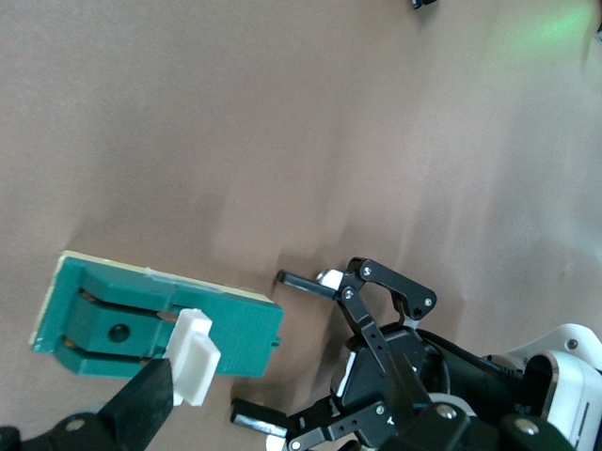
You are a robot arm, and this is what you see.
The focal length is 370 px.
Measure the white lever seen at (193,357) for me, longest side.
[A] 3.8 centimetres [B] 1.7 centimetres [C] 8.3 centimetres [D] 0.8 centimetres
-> [A]
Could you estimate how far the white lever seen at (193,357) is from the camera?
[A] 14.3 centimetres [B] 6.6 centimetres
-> [A]
